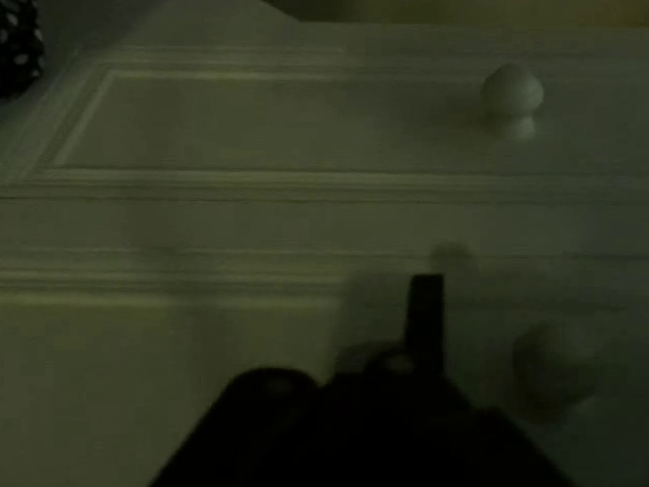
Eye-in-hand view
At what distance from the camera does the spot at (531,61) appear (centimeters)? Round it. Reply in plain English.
Relative to the camera, the spot at (531,61) sits at a depth of 25 cm.

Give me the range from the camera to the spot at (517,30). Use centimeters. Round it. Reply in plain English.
The distance between the lens and the spot at (517,30) is 27 cm.

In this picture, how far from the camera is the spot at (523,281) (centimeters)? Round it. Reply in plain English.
From where the picture was taken, the spot at (523,281) is about 18 cm away.

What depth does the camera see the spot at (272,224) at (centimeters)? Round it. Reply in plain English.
From the viewpoint of this photo, the spot at (272,224) is 21 cm away.

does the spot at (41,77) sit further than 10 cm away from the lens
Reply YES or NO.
YES

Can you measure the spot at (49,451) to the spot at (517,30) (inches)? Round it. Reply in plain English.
A straight line from the spot at (49,451) to the spot at (517,30) would be 8 in long.

